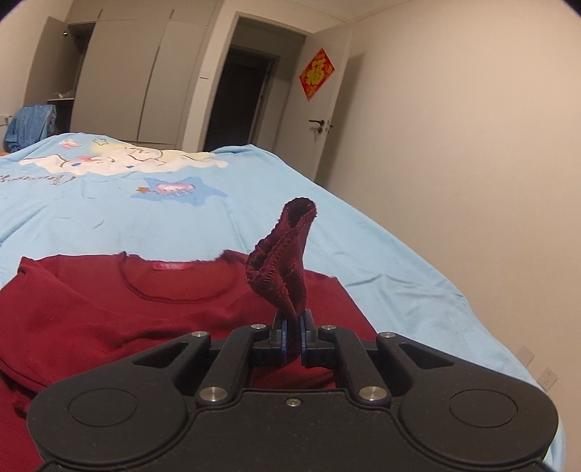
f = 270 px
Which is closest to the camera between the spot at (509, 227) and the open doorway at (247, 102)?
The spot at (509, 227)

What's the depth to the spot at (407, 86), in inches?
65.9 in

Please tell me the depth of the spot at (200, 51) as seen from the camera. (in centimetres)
203.8 cm

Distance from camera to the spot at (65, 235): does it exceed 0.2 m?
Yes

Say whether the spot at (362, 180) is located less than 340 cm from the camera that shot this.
Yes

